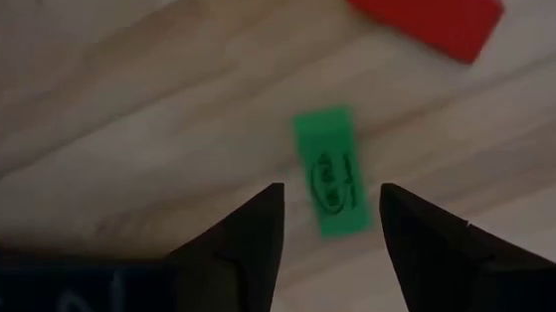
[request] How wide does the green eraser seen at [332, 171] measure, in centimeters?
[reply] Maybe 2.1 cm.
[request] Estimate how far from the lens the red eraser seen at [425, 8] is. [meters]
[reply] Approximately 0.101 m.
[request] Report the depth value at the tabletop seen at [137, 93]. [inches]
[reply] Its depth is about 4.4 in.
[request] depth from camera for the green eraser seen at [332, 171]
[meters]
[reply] The camera is 0.121 m from the green eraser seen at [332, 171].
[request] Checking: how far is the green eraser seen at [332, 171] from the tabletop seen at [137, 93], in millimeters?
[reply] Just about 75 mm.
